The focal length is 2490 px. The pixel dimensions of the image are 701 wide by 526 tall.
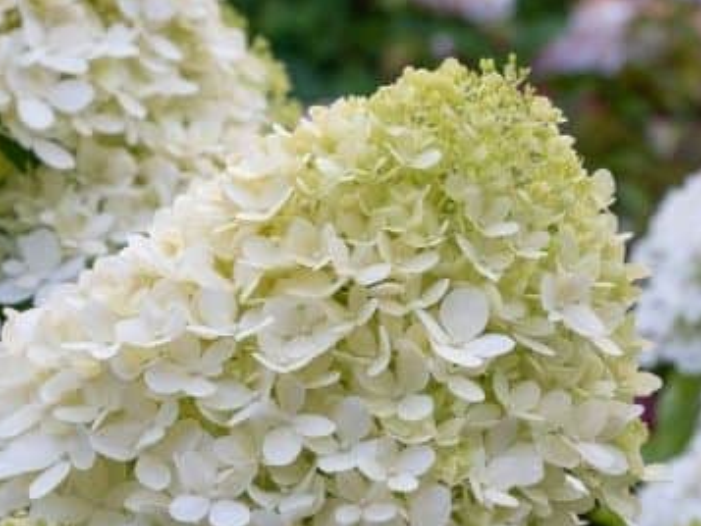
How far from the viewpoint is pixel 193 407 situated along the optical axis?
1173 mm

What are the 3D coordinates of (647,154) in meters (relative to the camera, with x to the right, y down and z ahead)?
(0.57, -0.21, 4.74)

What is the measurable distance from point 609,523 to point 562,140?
1807 millimetres

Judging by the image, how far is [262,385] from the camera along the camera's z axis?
1.15 meters

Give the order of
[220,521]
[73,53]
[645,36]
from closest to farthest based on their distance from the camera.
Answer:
[220,521] < [73,53] < [645,36]

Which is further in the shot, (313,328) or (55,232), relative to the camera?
(55,232)

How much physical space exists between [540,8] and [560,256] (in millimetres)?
4723

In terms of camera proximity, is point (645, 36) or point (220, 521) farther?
point (645, 36)

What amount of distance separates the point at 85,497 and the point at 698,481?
4.48 ft

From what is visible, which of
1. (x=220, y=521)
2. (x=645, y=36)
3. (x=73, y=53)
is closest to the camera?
(x=220, y=521)

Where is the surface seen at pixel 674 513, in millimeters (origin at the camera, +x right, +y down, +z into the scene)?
(321, 248, 2449)

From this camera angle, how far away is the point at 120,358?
1163mm

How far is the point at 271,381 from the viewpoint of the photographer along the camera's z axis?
1.15 meters

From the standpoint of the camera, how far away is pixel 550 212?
47.3 inches

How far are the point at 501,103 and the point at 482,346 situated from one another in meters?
0.13

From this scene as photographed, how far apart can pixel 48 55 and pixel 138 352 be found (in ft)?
1.51

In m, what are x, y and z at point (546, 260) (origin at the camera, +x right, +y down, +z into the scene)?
(0.09, 0.00, 1.19)

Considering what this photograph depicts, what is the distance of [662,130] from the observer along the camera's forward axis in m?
4.74

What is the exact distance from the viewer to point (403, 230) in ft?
3.83

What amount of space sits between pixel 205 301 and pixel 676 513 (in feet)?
4.45

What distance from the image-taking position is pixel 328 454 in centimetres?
114

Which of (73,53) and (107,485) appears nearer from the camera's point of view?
(107,485)

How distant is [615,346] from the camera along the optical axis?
1.21 m
